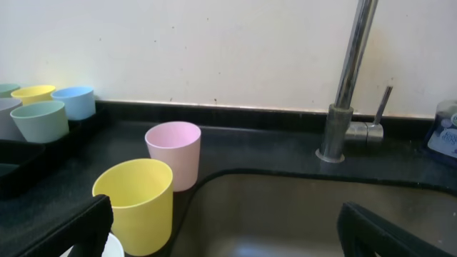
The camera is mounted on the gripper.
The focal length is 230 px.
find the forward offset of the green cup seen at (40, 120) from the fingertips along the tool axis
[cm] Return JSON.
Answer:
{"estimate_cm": 25.4}
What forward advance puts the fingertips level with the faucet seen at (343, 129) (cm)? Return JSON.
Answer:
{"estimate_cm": 25.6}
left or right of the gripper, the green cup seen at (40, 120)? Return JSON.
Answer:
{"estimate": "left"}
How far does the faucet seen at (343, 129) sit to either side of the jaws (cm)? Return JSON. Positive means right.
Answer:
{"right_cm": 18.0}
